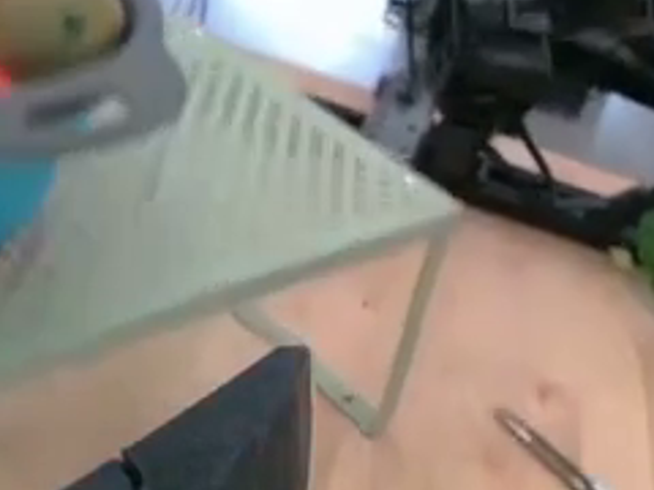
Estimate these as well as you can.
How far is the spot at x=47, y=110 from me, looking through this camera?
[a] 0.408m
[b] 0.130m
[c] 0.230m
[c]

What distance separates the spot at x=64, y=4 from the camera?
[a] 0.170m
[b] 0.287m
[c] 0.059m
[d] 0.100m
[b]

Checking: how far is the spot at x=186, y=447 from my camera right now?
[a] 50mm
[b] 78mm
[b]

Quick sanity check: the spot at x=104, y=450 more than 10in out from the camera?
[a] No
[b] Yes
[b]

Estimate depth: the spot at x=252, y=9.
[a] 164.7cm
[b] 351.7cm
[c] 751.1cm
[b]

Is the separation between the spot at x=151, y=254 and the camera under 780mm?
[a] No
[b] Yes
[b]

